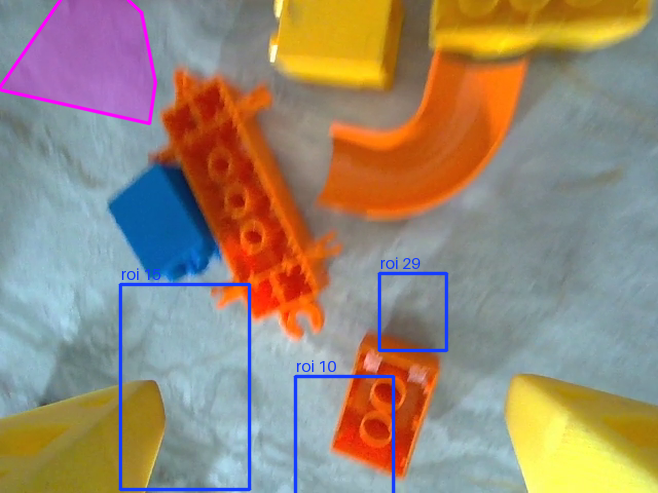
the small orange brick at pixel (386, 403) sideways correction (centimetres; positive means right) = 2.1
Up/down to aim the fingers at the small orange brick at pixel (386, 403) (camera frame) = down
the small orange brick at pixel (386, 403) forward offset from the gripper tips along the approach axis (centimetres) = 4.5
